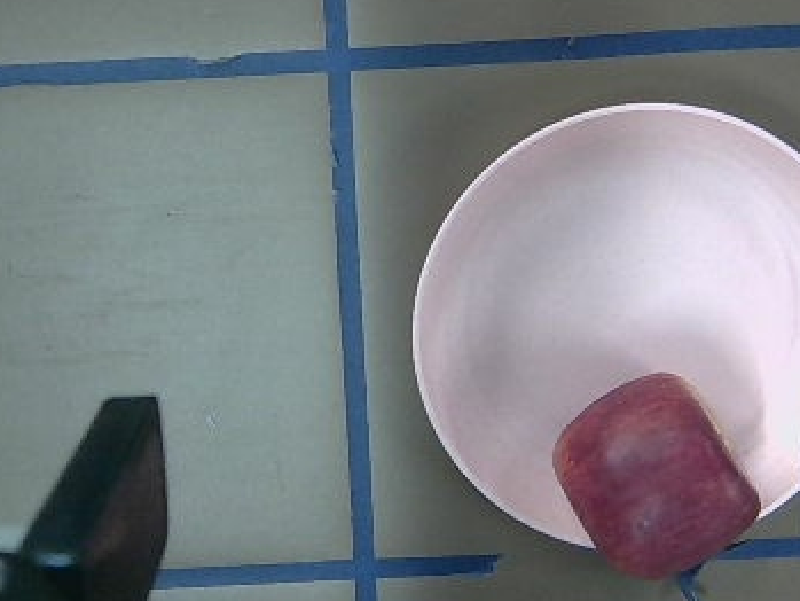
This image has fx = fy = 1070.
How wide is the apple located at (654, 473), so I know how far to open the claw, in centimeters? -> Approximately 6.5 centimeters.
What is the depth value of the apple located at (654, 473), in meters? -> Maybe 0.420 meters.
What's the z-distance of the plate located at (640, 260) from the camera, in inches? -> Roughly 18.6 inches from the viewpoint.
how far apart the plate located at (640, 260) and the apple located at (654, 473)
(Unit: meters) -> 0.096 meters
